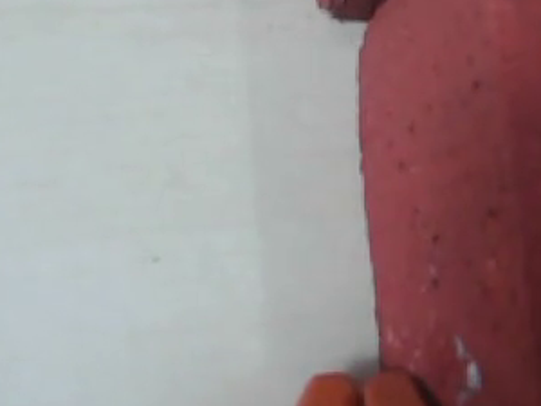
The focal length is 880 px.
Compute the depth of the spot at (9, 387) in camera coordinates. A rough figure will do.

12 cm

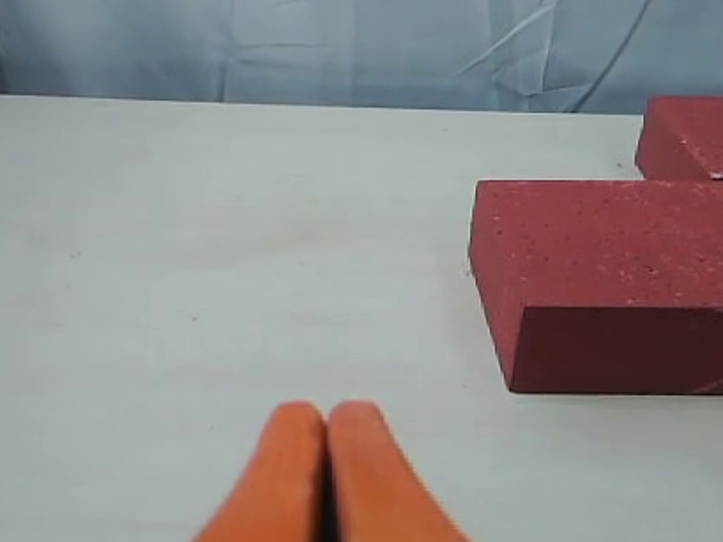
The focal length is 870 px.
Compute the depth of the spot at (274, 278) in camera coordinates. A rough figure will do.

48 cm

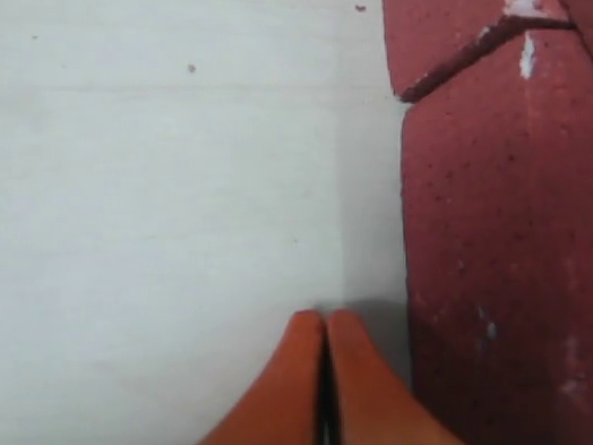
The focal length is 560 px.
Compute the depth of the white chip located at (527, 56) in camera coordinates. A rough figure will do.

10 cm

